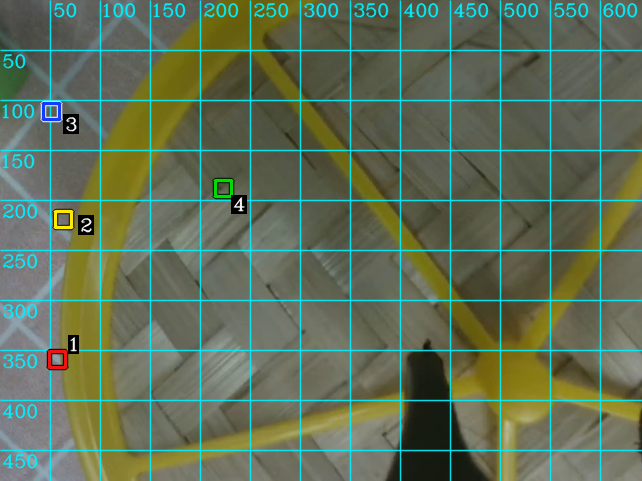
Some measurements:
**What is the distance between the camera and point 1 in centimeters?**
24.8

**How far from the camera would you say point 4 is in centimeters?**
20.0

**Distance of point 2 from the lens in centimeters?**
24.9

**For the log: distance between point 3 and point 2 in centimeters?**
4.5

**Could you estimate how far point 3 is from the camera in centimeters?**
25.0

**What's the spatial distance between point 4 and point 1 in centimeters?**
11.2

